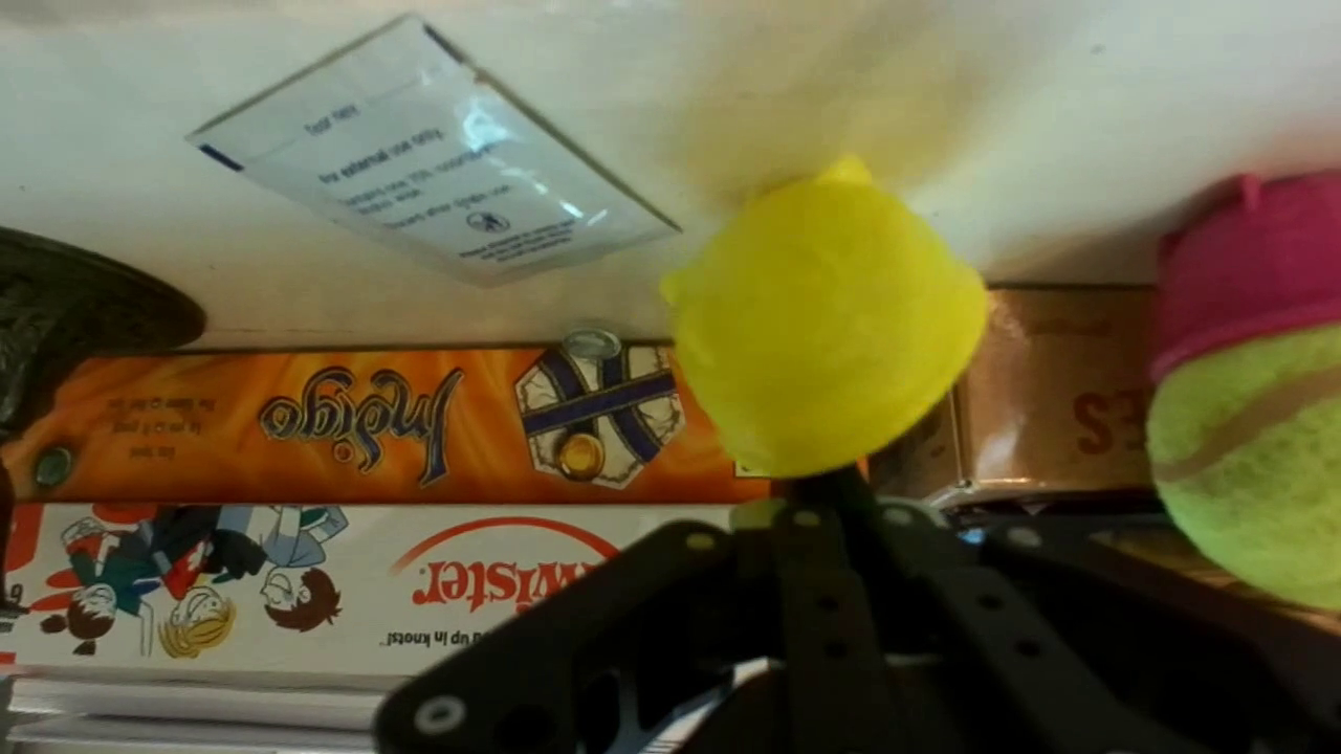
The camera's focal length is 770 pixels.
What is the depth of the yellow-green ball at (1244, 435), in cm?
15.2
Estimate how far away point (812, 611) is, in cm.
9.6
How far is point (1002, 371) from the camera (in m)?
0.203
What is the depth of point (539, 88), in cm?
12.9
